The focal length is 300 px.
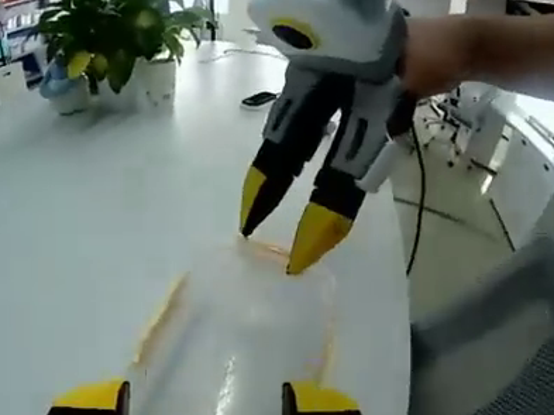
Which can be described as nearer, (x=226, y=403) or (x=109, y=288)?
(x=226, y=403)

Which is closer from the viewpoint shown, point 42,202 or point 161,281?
point 161,281

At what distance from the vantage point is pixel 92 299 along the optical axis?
0.766ft

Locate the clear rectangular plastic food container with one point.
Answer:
(234, 383)

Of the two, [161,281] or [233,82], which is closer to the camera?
[161,281]

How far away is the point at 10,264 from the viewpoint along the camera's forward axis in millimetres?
238

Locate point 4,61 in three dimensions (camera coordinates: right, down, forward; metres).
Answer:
(-3.324, -2.150, 2.340)

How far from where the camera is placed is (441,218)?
2052 millimetres

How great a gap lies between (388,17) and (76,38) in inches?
22.90

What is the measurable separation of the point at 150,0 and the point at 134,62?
0.14 meters

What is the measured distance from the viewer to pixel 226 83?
31.90 inches

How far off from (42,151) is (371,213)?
589 mm

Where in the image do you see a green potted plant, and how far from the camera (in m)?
(107, 30), 0.440 m

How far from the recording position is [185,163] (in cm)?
44.0

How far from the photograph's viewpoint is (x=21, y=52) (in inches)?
127.55

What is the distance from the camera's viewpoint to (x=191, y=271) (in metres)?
0.28

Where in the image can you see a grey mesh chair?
[495, 390]

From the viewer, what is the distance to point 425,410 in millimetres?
219

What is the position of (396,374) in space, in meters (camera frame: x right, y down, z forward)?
(0.120, 0.146, 0.231)

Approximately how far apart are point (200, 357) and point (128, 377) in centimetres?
6.2
